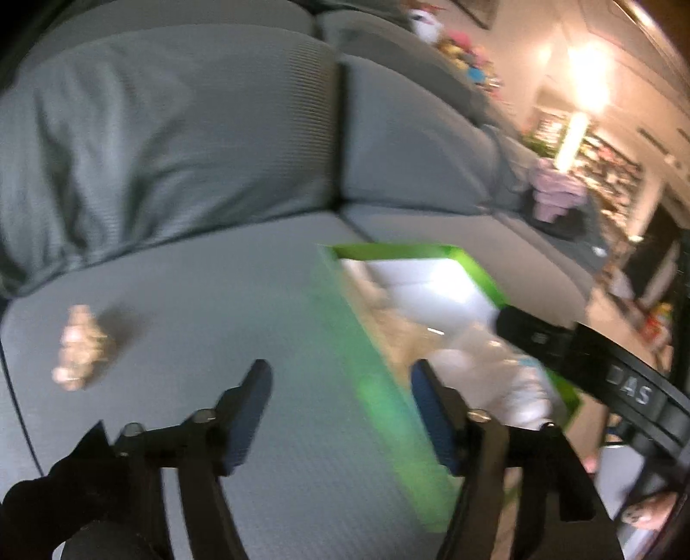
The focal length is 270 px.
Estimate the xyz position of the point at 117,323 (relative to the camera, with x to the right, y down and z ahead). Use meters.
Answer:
(-0.238, 0.034, 0.205)

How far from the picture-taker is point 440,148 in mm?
474

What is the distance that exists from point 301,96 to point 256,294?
248mm

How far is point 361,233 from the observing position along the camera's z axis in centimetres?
42.0

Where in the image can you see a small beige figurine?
(80,353)

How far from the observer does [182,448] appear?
62 mm

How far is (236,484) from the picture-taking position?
142 millimetres

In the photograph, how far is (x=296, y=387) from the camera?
0.212 meters

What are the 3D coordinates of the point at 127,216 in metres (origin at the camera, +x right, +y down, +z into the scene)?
(-0.276, -0.096, 0.251)

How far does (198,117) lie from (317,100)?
15.5cm

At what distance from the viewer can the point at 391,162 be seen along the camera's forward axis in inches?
17.81

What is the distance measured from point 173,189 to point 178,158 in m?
0.039

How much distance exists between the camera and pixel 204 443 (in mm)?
61

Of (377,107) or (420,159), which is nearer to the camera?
(377,107)

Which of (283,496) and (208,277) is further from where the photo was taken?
(208,277)

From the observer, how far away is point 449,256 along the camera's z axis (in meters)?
0.336

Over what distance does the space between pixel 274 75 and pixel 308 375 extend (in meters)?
0.326

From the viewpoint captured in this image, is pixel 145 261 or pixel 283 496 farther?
pixel 145 261
